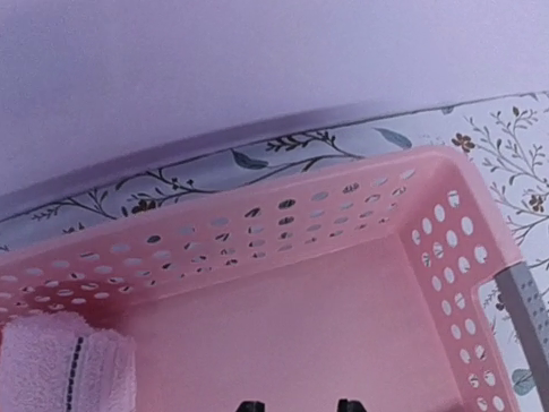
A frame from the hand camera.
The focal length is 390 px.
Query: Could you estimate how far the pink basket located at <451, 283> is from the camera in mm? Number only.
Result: 182
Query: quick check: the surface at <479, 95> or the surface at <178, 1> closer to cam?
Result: surface at <178, 1>
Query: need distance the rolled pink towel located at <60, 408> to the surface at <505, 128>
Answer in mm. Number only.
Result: 359
